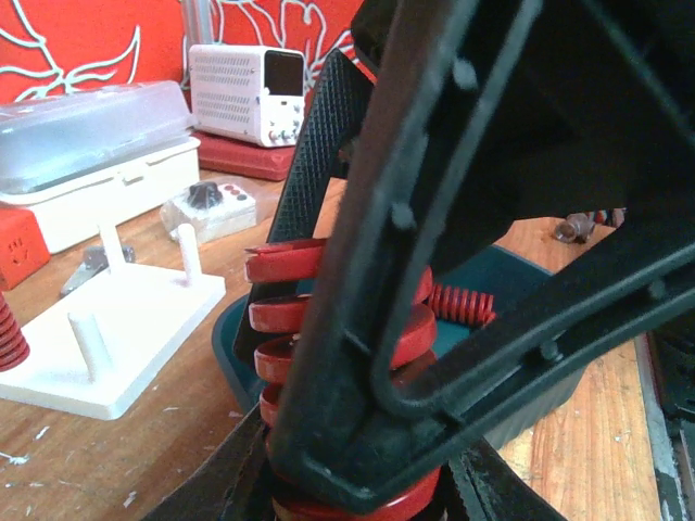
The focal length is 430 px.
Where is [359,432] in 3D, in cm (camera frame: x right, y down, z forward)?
(0.1, 2.1, 5.4)

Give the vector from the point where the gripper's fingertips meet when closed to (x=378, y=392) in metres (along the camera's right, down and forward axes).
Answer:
(0.002, -0.018, -0.043)

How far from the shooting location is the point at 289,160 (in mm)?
673

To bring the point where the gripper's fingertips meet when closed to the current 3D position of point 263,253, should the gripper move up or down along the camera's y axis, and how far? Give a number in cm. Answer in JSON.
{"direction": "up", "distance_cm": 3.6}

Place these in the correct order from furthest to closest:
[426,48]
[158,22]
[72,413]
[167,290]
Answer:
[158,22], [167,290], [72,413], [426,48]

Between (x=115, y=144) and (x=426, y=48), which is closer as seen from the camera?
(x=426, y=48)

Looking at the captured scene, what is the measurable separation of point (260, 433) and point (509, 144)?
3.26 inches

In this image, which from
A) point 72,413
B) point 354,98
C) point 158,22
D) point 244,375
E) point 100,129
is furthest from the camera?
point 158,22

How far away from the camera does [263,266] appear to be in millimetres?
73

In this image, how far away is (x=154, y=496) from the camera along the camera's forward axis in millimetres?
232

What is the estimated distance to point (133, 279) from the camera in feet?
1.29

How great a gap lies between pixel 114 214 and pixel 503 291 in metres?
0.45

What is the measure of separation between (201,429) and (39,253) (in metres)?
0.30

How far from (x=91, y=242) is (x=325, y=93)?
0.49 m

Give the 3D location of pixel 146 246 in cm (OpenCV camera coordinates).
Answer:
(-23.7, -2.1, 47.9)

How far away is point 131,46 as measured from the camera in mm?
679

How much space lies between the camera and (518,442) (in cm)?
26.8

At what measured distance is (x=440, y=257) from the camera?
10.7cm

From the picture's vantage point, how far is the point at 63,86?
59.9 cm

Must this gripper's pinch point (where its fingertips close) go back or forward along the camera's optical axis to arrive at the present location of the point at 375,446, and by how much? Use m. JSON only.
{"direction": "back", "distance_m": 0.040}

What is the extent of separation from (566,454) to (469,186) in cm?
23.2

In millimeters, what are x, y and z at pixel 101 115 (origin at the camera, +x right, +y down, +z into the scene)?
(-287, -170, 474)

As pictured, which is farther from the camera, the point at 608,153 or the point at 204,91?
the point at 204,91

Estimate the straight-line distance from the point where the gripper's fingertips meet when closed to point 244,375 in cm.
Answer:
15.4

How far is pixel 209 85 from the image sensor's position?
701mm

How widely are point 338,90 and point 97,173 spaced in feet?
1.57

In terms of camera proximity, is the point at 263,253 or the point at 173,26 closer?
the point at 263,253
